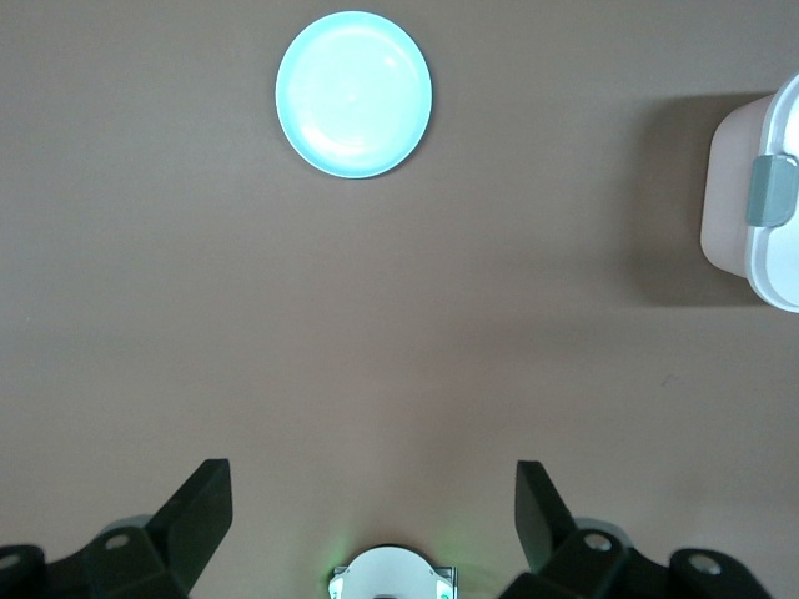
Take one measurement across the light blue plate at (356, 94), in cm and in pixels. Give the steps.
Physical size ≈ 18.4 cm
Opposite edges: (276, 94), (431, 94)
Size in pixels = 431 − 276 = 155 px
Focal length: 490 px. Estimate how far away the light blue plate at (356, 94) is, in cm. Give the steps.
Distance = focal length × physical size ÷ size in pixels = 490 × 18.4 ÷ 155 = 58.2 cm
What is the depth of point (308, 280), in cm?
63.8
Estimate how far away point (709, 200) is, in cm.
57.3
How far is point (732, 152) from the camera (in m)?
0.520
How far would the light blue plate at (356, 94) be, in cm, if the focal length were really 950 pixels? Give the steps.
Distance = focal length × physical size ÷ size in pixels = 950 × 18.4 ÷ 155 = 112.8 cm
